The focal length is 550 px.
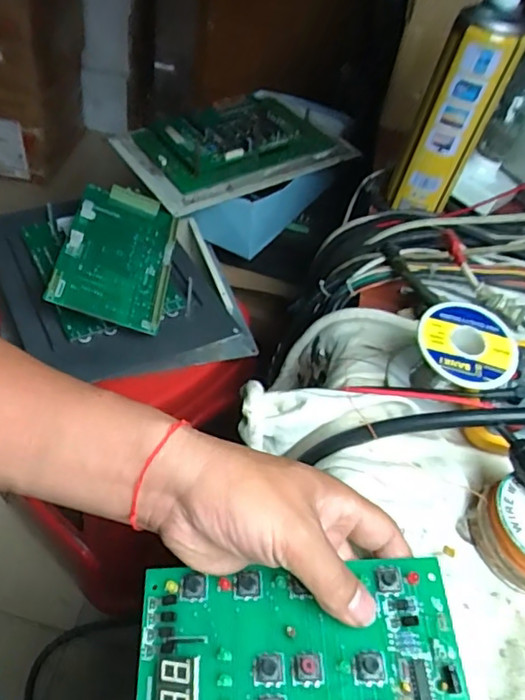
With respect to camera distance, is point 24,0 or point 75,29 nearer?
point 24,0

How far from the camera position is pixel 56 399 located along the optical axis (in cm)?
28.7

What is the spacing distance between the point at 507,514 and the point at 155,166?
2.028 feet

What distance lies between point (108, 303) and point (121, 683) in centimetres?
59.2

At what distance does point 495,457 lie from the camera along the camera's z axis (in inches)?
15.89

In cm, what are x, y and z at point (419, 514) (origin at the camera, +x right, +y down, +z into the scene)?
(9.9, 10.5, 36.7)

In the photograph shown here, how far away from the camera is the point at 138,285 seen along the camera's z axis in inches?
23.53

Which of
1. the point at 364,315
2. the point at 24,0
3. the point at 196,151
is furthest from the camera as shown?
the point at 24,0

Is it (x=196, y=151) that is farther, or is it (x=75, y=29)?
(x=75, y=29)

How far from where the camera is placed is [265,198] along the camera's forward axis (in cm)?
74.7

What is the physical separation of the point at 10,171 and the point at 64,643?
1.21 m

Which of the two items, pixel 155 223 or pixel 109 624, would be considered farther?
pixel 109 624

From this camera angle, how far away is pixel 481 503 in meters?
0.36

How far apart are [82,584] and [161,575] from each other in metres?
0.71

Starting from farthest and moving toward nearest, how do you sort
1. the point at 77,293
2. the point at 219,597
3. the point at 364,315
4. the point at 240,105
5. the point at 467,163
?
the point at 240,105 > the point at 467,163 > the point at 77,293 > the point at 364,315 > the point at 219,597

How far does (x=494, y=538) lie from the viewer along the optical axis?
1.144ft

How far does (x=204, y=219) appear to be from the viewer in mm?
739

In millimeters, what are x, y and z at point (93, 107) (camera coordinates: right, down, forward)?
(-538, -770, 1712)

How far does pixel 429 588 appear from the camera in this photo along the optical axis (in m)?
0.30

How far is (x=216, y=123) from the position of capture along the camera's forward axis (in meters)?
0.79

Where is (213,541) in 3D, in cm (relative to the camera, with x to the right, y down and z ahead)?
(-2.5, 9.6, 27.8)

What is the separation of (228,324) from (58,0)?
1.07 metres

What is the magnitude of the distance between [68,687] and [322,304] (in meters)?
0.68
